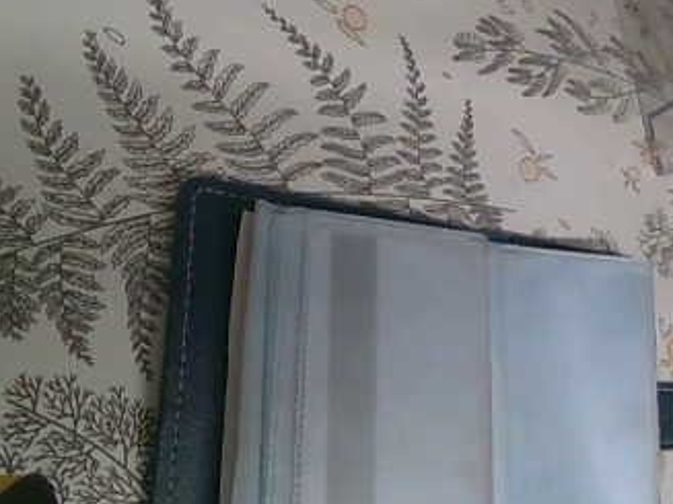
Input: Which object, the spot at pixel (497, 81) or the spot at pixel (83, 122), has more distance to the camera?
Output: spot at pixel (497, 81)
Input: is the spot at pixel (40, 484) more distant from the lens than the opened card holder located at (190, 400)
True or false?
Output: False
Input: I'm wondering how far the opened card holder located at (190, 400) is from the spot at pixel (554, 268). Give it in cm.
Output: 11
Input: Please verify whether the lens is less than 50 centimeters from the spot at pixel (192, 70). True or false?
Output: True
Input: Range to the spot at pixel (157, 420)? Give it in cm.
Output: 18
Input: Let me know the depth of the spot at pixel (449, 188). Give it in cm.
Output: 23
Input: Depth of the spot at pixel (554, 268) from the viewer? Give it in cm.
Output: 23
Input: need distance the spot at pixel (157, 420) to the spot at pixel (192, 70)
Give it in cm.
Output: 8
